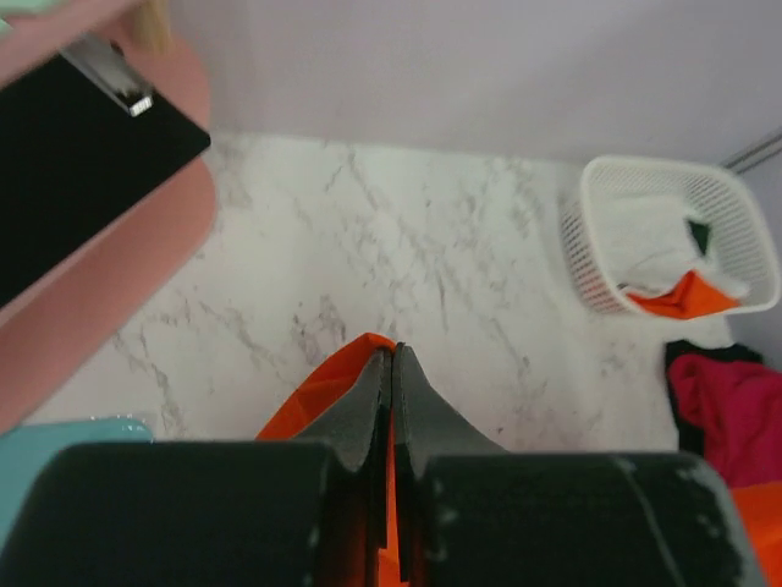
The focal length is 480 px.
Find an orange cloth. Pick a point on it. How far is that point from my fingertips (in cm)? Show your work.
Where the fingertips would meet: pixel (392, 355), depth ≈ 14.9 cm
Orange cloth: pixel (693, 299), depth ≈ 61.0 cm
Ahead = object depth - fingertip depth = 61.0 - 14.9 = 46.1 cm
Right of the fingertips ≈ 38.1 cm
Down from the fingertips ≈ -1.4 cm
Total distance = √(ahead² + right² + down²) = √(46.1² + 38.1² + (-1.4)²) = 59.8 cm
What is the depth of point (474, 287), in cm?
65.5
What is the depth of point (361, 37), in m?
0.490
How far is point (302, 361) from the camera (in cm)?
55.1
